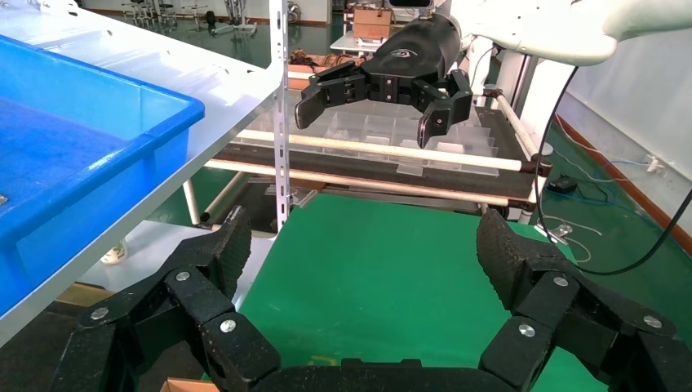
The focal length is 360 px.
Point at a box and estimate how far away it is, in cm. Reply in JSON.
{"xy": [370, 20], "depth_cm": 268.0}
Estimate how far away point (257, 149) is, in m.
1.072
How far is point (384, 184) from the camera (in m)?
0.972
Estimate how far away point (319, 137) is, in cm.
105.5
